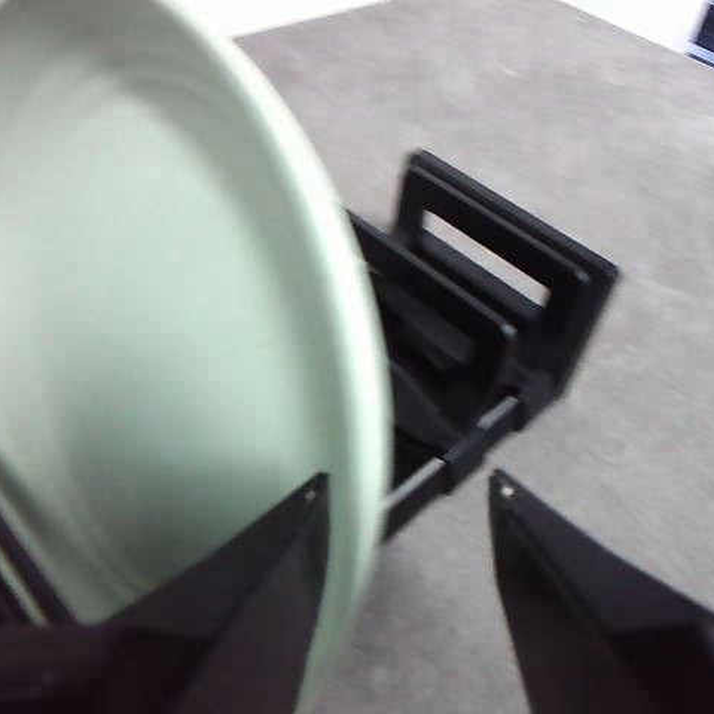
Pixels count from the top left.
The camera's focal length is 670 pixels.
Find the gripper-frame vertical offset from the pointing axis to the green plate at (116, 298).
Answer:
21 millimeters up.
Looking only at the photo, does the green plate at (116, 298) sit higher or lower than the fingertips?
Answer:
Higher.
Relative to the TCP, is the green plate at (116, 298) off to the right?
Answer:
No.
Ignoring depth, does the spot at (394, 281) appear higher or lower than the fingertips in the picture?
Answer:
Higher.
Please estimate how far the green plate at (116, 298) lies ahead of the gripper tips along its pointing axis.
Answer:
69 millimeters.
